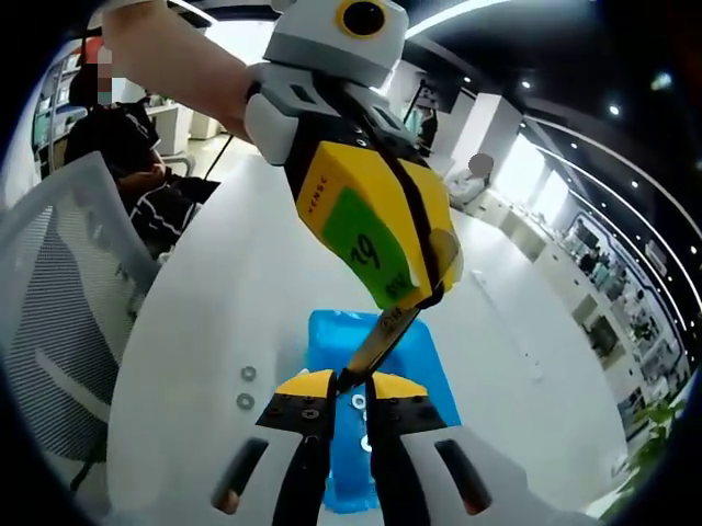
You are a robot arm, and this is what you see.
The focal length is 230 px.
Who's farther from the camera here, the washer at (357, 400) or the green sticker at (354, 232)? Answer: washer
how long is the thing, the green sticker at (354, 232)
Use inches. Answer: 1.1
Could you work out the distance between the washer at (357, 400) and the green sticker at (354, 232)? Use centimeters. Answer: 18.2
